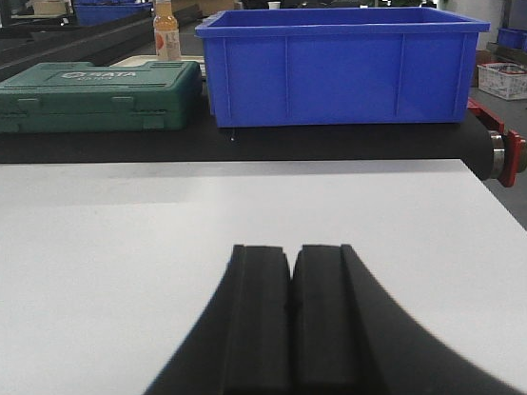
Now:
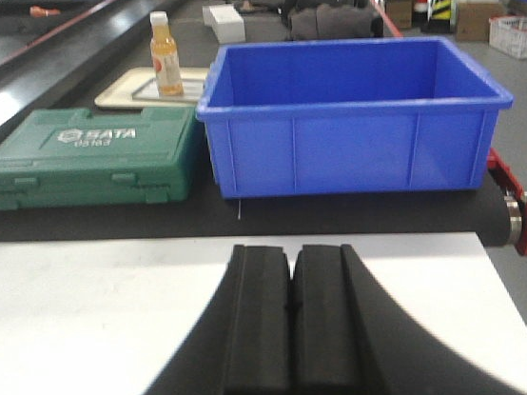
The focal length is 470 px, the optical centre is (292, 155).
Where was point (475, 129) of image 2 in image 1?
[457, 56]
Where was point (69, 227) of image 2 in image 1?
[67, 150]
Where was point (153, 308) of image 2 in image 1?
[146, 202]
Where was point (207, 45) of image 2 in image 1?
hidden
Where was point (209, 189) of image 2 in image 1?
[205, 122]
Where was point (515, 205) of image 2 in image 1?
[498, 137]
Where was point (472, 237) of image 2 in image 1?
[458, 162]
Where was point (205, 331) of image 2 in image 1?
on the gripper
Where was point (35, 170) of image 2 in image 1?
[39, 93]
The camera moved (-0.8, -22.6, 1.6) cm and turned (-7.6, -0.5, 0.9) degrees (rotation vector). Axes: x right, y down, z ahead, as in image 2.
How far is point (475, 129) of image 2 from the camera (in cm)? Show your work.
Same point in image 1: (457, 56)
Lens distortion: small
With the camera's turn undone = (457, 56) rotated by (7.6, 0.5, -0.9) degrees = (466, -15)
Disparity in y = -15 − 129 = -144 px
Pixels from centre = -15 − 155 = -170 px
Depth = (focal length × move down − pixels from centre × move ahead) / disparity = (470 × (-22.6) − (-170) × 1.6) / (-144) = (-10622 − (-272)) / (-144) = -10350 / (-144) = 71.9 cm
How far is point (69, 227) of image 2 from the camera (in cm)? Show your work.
Same point in image 1: (67, 150)
Lens distortion: small
With the camera's turn undone = (67, 150) rotated by (7.6, 0.5, -0.9) degrees = (69, 91)
Disparity in y = 91 − 227 = -136 px
Pixels from centre = 91 − 155 = -64 px
Depth = (focal length × move down − pixels from centre × move ahead) / disparity = (470 × (-22.6) − (-64) × 1.6) / (-136) = (-10622 − (-102.4)) / (-136) = -10519.6 / (-136) = 77.4 cm
